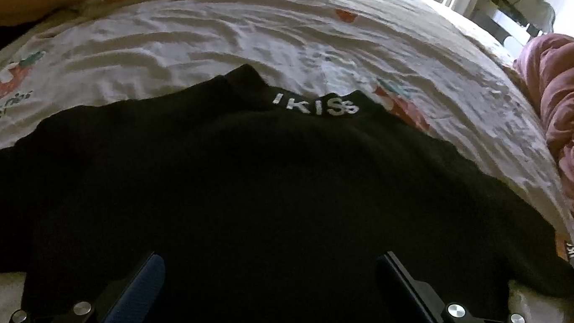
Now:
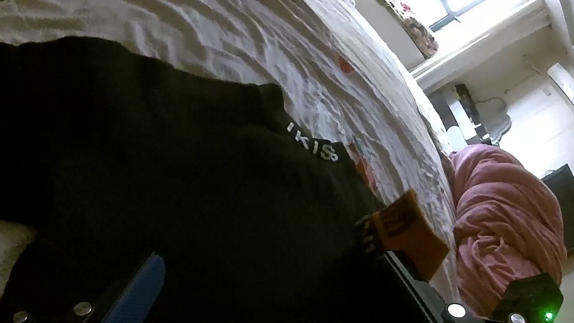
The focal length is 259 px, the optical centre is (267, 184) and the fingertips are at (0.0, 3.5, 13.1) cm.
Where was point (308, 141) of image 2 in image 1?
[308, 104]
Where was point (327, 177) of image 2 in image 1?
[349, 135]
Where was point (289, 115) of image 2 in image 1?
[278, 87]
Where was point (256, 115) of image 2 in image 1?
[229, 103]
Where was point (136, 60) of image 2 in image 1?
[100, 110]
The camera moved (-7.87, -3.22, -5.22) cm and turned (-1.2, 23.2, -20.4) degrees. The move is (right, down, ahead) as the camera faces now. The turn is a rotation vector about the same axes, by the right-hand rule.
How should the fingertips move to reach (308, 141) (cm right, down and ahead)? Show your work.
In image 1: (308, 104)
Lens distortion: small
Without the rotation = (308, 104) rotated by (1.2, -23.2, 20.4) degrees = (231, 99)
Parallax in x = 231 − 308 = -77 px
Pixels from centre = 231 − 267 = -36 px
Depth = (focal length × move right − pixels from centre × move ahead) ÷ parallax = (259 × (-7.87) − (-36) × (-5.22)) ÷ (-77) = (-2038.33 − 187.92) ÷ (-77) = -2226.25 ÷ (-77) = 28.9 cm
Right of the camera = (x − centre x) × depth ÷ focal length = (308 − 267) × 28.9 ÷ 259 = 4.6 cm
Down from the camera = (y − centre y) × depth ÷ focal length = (141 − 184) × 28.9 ÷ 259 = -4.8 cm
From the fingertips = (right, down, depth) − fingertips = (4.6, -4.8, 28.9) − (0.0, 3.5, 13.1) = (4.6, -8.3, 15.8) cm
Would the fingertips close on that exact spot? no
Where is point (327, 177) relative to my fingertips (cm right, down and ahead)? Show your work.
In image 1: (349, 135)
Lens distortion: small
Without the rotation = (349, 135) rotated by (1.2, -23.2, 20.4) degrees = (256, 144)
Parallax in x = 256 − 327 = -71 px
Pixels from centre = 256 − 267 = -11 px
Depth = (focal length × move right − pixels from centre × move ahead) ÷ parallax = (259 × (-7.87) − (-11) × (-5.22)) ÷ (-71) = (-2038.33 − 57.42) ÷ (-71) = -2095.75 ÷ (-71) = 29.5 cm
Right of the camera = (x − centre x) × depth ÷ focal length = (327 − 267) × 29.5 ÷ 259 = 6.8 cm
Down from the camera = (y − centre y) × depth ÷ focal length = (177 − 184) × 29.5 ÷ 259 = -0.8 cm
From the fingertips = (right, down, depth) − fingertips = (6.8, -0.8, 29.5) − (0.0, 3.5, 13.1) = (6.8, -4.3, 16.4) cm
Would the fingertips close on that exact spot? no
